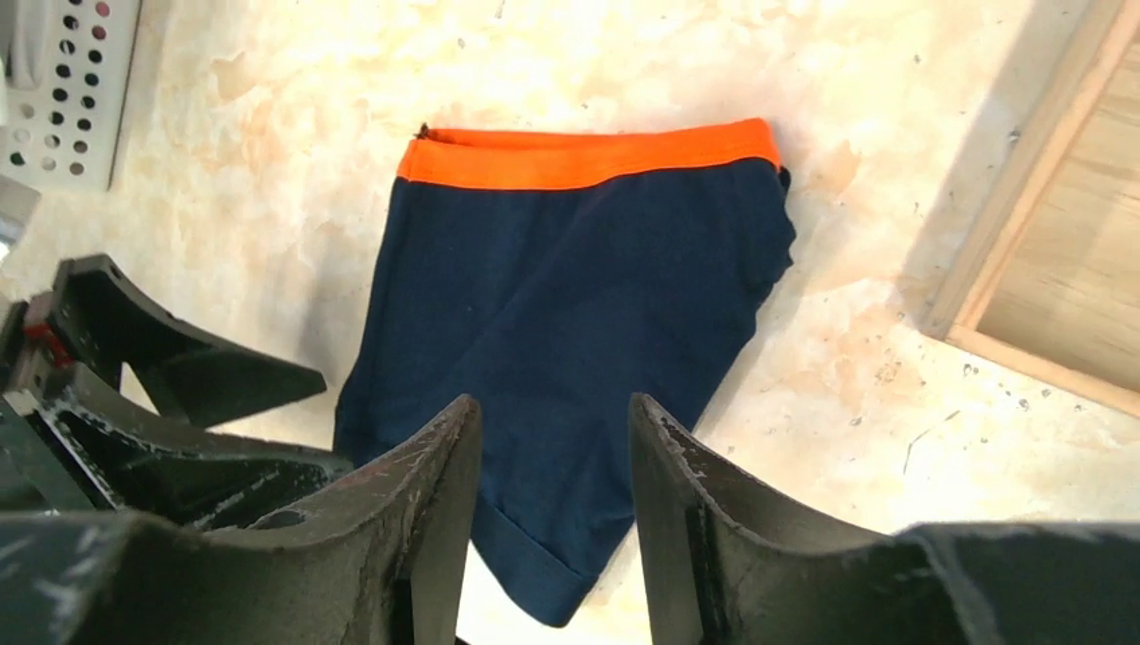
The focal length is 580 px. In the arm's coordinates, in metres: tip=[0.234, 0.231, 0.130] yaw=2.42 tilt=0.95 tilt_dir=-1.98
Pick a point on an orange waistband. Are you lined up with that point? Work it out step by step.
Orange waistband: at (484, 160)
Spot straight below the gripper: (660, 377)
Error right in the image ≈ -0.081 m
Error up in the image ≈ 0.100 m
Image right, in the arm's axes = (cos(yaw), sin(yaw)) = (cos(2.42), sin(2.42)) = (-0.751, 0.661)
Image up, in the arm's axes = (-sin(yaw), cos(yaw)) = (-0.661, -0.751)
Move = error right * image right + error up * image up = -0.081 * (-0.751, 0.661) + 0.100 * (-0.661, -0.751) = (-0.005, -0.129) m
Target = tip + move = (0.234, 0.231) + (-0.005, -0.129) = (0.229, 0.102) m
Distance to move = sqrt((-0.005)^2 + (-0.129)^2) = 0.129 m
Lined up (within 0.02 m)? 0.129 >= 0.02, so no
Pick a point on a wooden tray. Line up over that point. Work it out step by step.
Wooden tray: at (1038, 296)
Spot straight below the gripper: (660, 377)
Error right in the image ≈ 0.134 m
Error up in the image ≈ 0.033 m
Image right, in the arm's axes = (cos(yaw), sin(yaw)) = (cos(2.42), sin(2.42)) = (-0.751, 0.661)
Image up, in the arm's axes = (-sin(yaw), cos(yaw)) = (-0.661, -0.751)
Move = error right * image right + error up * image up = 0.134 * (-0.751, 0.661) + 0.033 * (-0.661, -0.751) = (-0.122, 0.064) m
Target = tip + move = (0.234, 0.231) + (-0.122, 0.064) = (0.112, 0.295) m
Distance to move = sqrt((-0.122)^2 + 0.064^2) = 0.138 m
Lined up before the move (within 0.02 m)? 0.138 >= 0.02, so no
